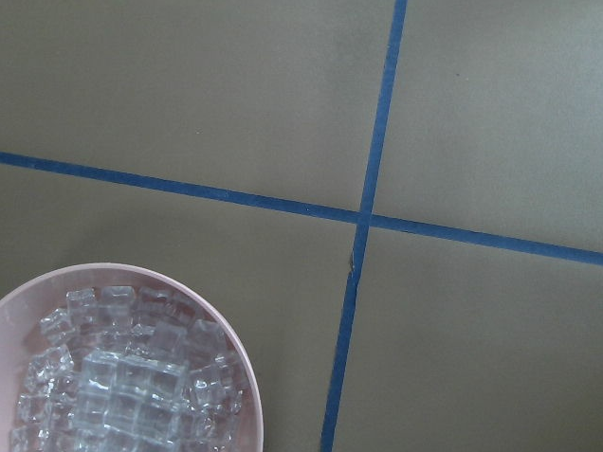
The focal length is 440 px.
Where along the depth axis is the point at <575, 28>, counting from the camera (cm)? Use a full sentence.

In this image, the depth of the point at <575, 28> is roughly 37.0 centimetres.

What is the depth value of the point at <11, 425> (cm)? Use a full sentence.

From where the picture was taken, the point at <11, 425> is about 31.3 centimetres away.

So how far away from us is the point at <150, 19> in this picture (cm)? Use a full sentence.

The z-distance from the camera to the point at <150, 19> is 38.8 centimetres.

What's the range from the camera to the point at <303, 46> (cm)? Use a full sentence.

From the viewpoint of this photo, the point at <303, 46> is 37.9 centimetres away.

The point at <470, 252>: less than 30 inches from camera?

yes

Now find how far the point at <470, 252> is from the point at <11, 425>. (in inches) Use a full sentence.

distance from the point at <11, 425> to the point at <470, 252> is roughly 14.5 inches

